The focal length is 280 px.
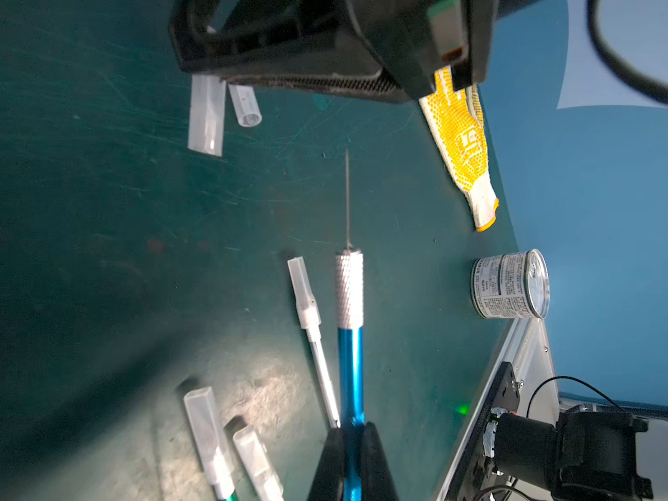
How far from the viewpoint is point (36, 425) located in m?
0.099

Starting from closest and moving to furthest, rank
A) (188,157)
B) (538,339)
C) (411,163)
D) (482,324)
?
(188,157) < (411,163) < (482,324) < (538,339)

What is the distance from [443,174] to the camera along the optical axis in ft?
0.972

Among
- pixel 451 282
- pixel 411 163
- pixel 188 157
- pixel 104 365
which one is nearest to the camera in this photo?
pixel 104 365

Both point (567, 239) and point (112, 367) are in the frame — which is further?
point (567, 239)

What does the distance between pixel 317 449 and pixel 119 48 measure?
0.213m

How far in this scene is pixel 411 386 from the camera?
23.2cm

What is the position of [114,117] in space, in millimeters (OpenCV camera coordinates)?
(-89, -50, 123)

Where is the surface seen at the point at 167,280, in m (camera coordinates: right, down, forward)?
(-0.073, 0.013, 0.128)

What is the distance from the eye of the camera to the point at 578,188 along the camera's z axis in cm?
38.4

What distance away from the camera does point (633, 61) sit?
305 mm

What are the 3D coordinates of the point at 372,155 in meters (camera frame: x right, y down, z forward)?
(0.031, -0.069, 0.225)

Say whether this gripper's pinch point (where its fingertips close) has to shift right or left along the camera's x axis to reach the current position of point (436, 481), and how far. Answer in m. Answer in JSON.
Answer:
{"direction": "right", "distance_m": 0.090}

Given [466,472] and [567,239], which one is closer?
[466,472]

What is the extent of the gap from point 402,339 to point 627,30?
0.401 m

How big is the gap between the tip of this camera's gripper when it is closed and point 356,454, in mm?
12

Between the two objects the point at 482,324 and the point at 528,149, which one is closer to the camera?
the point at 482,324

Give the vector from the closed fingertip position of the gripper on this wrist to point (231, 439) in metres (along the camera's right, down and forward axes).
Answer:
(-0.056, 0.033, 0.046)

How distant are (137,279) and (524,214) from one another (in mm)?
504

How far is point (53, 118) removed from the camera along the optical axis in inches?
4.39

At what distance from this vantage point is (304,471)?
162 mm

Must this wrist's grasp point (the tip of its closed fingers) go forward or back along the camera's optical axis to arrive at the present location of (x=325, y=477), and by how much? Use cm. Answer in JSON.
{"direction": "back", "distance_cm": 2.5}

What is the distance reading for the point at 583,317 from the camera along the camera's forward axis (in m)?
0.461

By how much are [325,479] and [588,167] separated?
0.488 m

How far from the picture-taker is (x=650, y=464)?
0.660ft

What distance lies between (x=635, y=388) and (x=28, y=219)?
79.1cm

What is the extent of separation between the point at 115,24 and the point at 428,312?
26.4 cm
